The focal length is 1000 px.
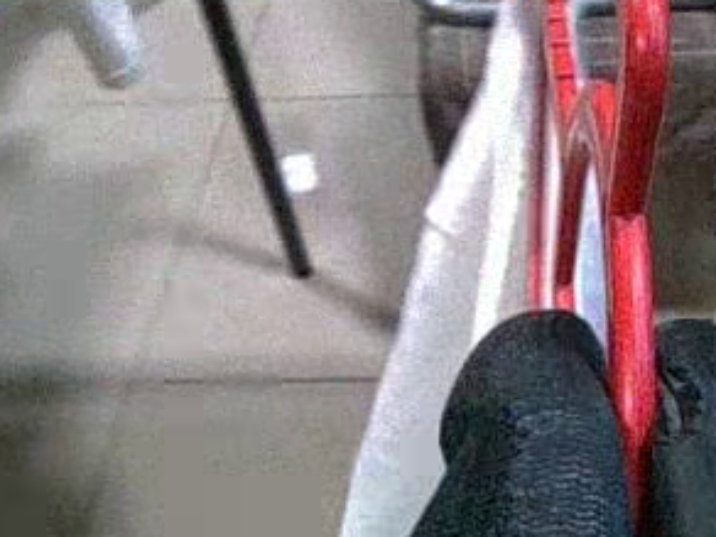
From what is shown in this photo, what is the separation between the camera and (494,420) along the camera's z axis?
2.78 inches

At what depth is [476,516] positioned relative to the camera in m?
0.064

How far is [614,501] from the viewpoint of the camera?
6.4 cm

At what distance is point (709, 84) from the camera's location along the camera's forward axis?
903 mm

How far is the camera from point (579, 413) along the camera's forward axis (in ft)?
0.230

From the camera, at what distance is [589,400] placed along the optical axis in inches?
2.84

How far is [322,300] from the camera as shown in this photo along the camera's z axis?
4.271 feet

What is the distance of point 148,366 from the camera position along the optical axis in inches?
49.97

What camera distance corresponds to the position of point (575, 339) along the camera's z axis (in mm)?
80
